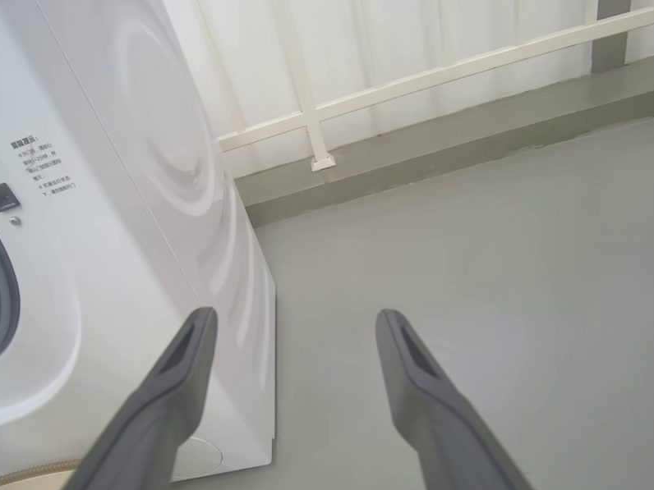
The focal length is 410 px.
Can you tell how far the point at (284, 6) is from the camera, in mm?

1069

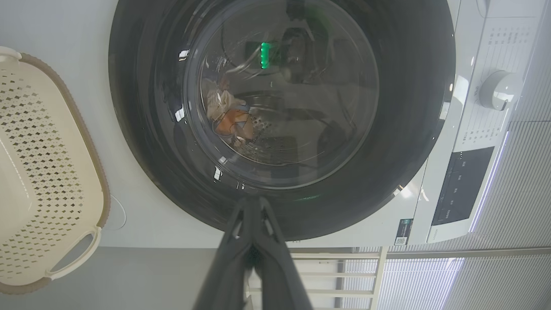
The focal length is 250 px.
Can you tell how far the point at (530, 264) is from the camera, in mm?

713

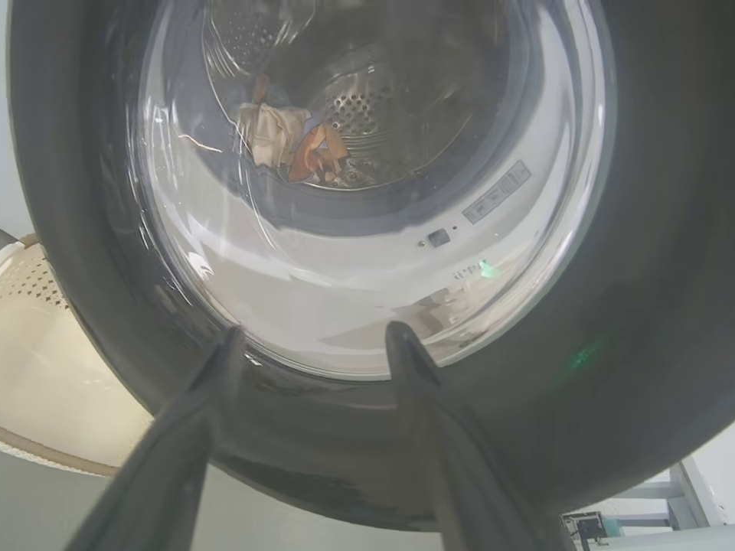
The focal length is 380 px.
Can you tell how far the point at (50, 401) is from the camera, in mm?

406

